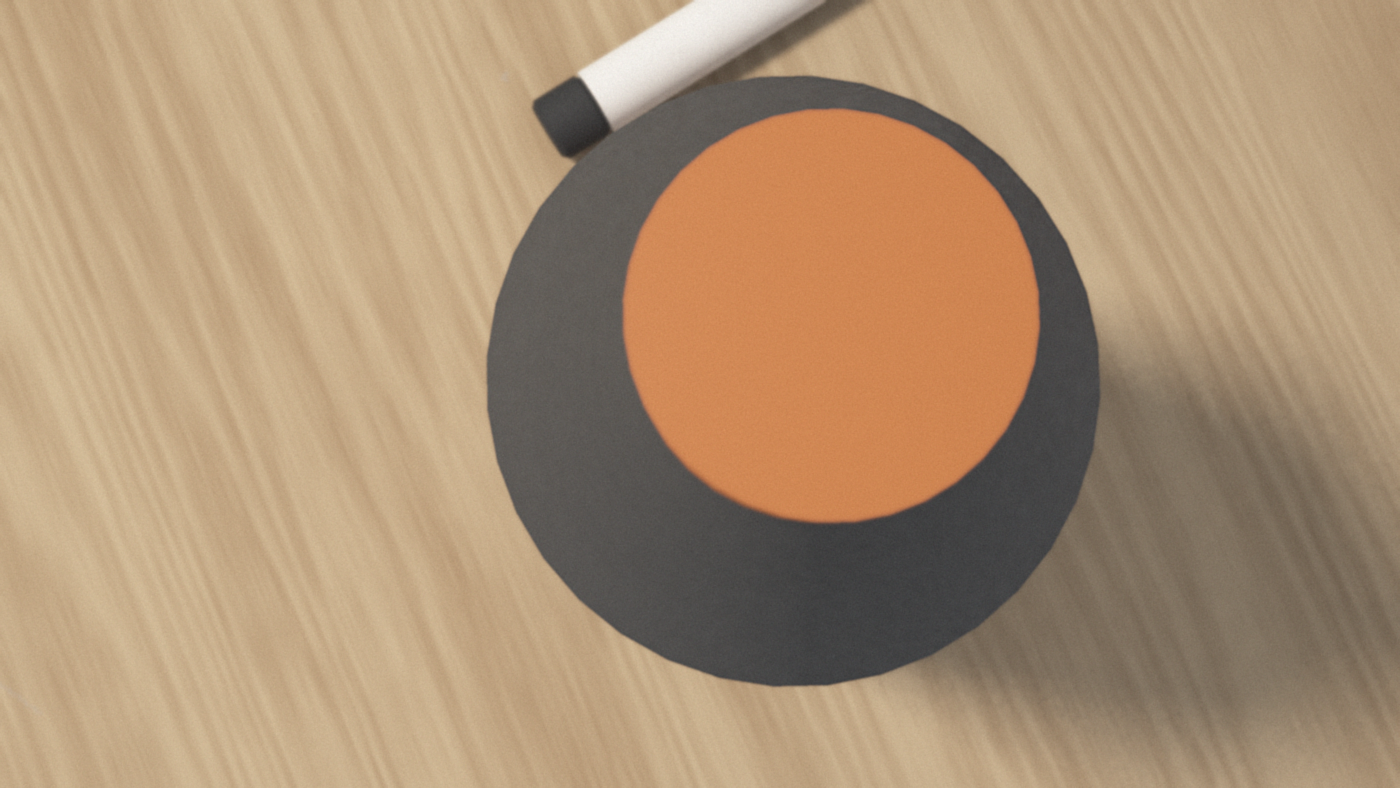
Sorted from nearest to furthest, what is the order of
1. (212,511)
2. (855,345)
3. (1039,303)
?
(855,345)
(1039,303)
(212,511)

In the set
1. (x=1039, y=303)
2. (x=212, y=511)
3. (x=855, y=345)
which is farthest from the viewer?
(x=212, y=511)

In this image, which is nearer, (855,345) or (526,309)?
(855,345)

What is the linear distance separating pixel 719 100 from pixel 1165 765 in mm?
168

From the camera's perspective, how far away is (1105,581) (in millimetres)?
283

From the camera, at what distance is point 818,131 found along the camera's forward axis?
119 millimetres

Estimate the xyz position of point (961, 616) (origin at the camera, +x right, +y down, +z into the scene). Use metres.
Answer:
(0.026, 0.022, 0.163)

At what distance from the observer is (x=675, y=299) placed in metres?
0.118

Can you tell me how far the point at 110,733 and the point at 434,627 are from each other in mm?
59

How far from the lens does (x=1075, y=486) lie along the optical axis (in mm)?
166

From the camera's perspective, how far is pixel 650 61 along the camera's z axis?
0.279m

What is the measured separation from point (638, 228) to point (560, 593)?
0.481 feet

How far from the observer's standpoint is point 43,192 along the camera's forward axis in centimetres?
28.9

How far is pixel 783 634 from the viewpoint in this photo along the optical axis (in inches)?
6.14

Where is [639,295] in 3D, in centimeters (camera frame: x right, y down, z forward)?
(-0.4, -0.7, 11.8)

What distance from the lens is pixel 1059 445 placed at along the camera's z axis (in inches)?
6.25

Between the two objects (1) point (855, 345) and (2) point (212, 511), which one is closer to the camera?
(1) point (855, 345)

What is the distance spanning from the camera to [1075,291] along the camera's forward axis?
0.166 metres

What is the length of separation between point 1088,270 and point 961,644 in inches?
2.73

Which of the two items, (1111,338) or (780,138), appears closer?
(780,138)

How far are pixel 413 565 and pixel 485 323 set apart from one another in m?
0.044

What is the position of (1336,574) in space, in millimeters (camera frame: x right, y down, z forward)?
(110, 31, 283)
